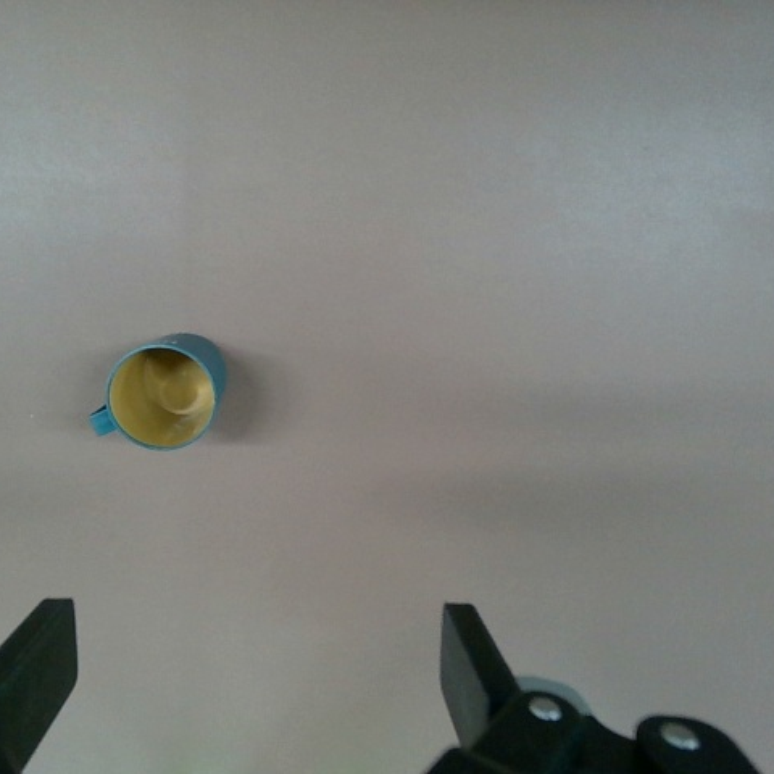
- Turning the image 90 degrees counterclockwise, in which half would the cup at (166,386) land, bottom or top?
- Bottom
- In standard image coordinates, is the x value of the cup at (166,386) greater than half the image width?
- No
